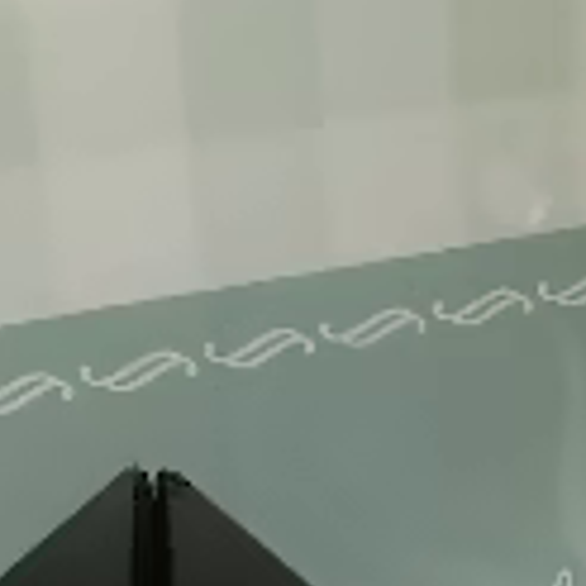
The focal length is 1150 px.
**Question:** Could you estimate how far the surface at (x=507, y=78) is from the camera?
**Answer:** 334 millimeters

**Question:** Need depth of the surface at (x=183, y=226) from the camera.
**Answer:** 305 millimeters

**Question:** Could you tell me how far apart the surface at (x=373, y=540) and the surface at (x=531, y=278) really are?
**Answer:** 90 millimeters

